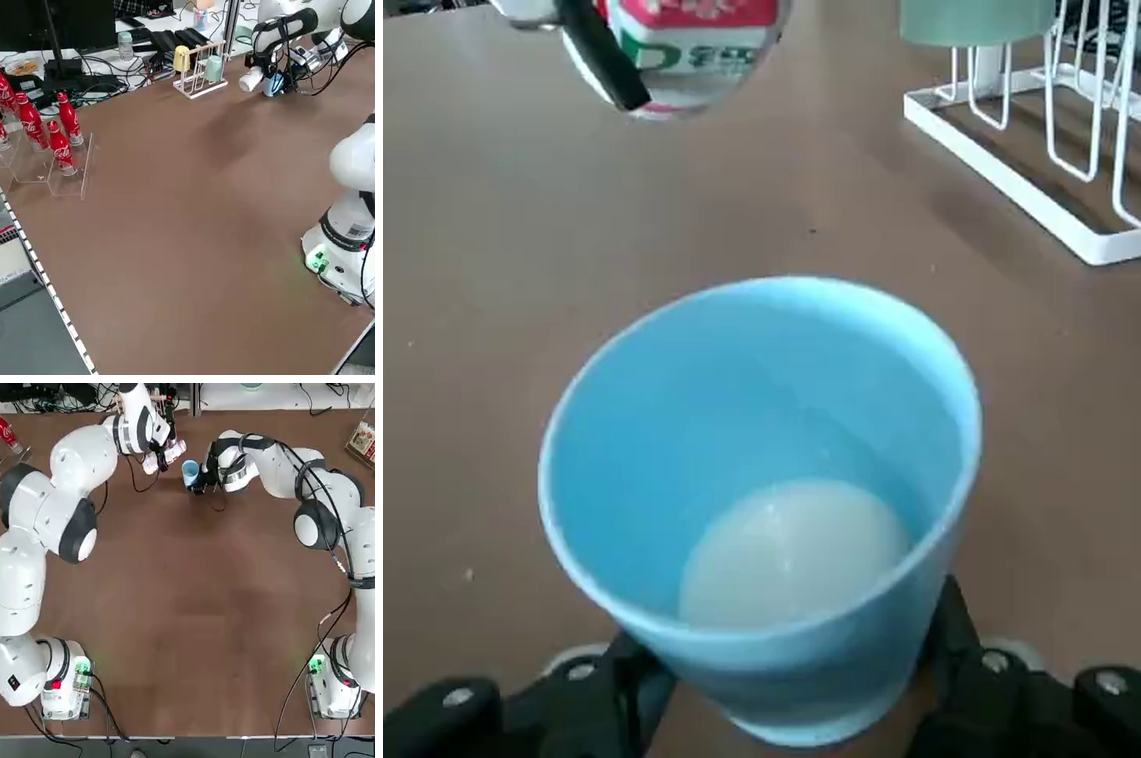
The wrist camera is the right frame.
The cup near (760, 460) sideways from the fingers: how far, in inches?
Left: 0.5 inches
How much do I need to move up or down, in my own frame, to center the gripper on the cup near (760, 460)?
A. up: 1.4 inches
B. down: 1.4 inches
A
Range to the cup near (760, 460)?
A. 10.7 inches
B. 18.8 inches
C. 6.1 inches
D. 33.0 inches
C
